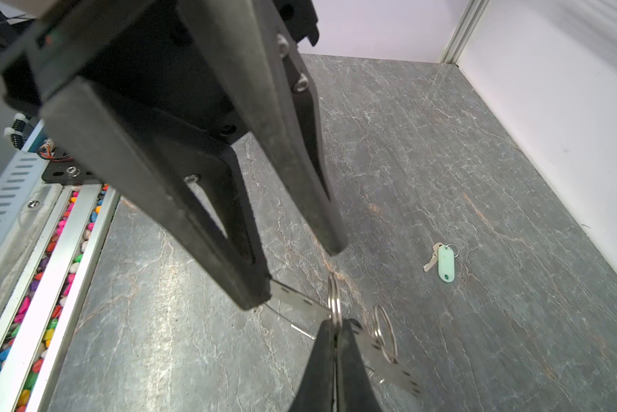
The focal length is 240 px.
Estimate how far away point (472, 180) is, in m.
0.436
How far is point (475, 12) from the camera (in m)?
0.614
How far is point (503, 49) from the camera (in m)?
0.562
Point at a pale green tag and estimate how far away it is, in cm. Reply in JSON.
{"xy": [446, 255], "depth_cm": 34.2}
